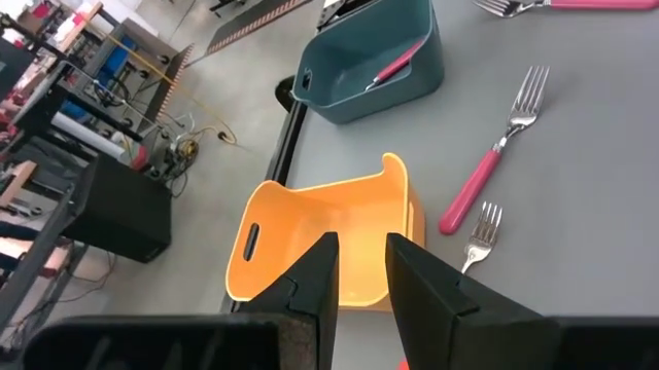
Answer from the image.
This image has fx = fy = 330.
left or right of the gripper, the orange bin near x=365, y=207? Right.
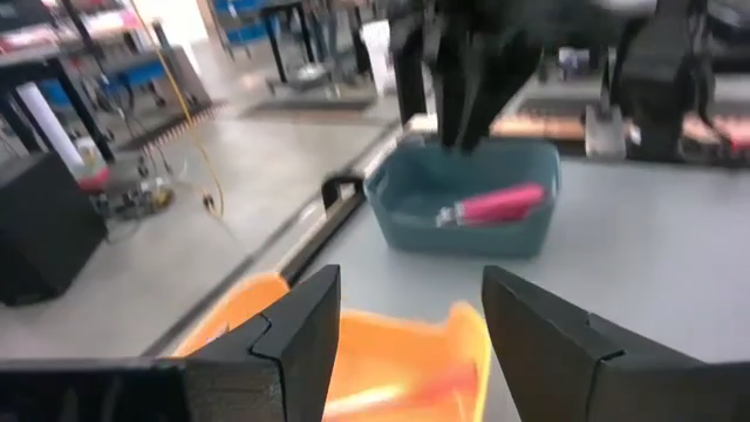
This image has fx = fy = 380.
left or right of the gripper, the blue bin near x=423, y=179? Right.
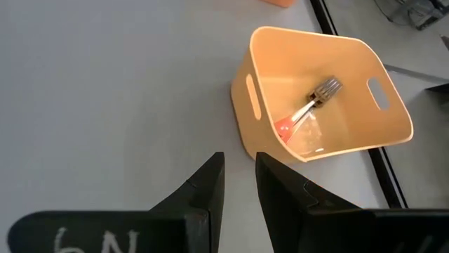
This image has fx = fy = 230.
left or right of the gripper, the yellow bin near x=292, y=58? Right.
